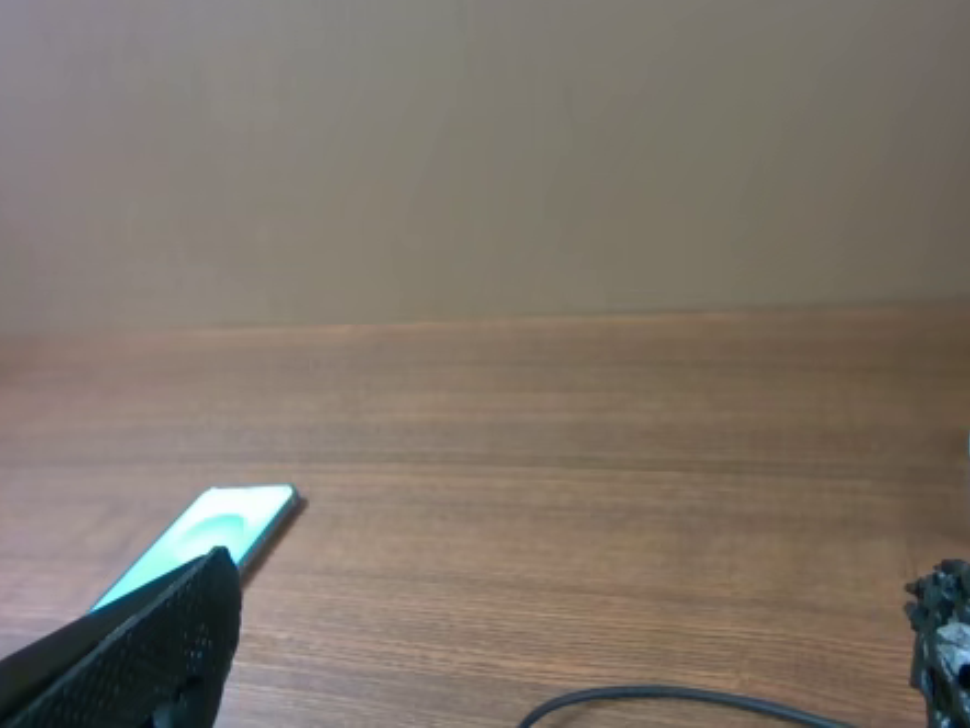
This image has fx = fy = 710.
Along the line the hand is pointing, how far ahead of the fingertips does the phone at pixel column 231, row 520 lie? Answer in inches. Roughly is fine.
about 10 inches
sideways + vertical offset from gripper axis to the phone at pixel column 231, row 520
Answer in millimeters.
210 millimeters to the left, then 205 millimeters down
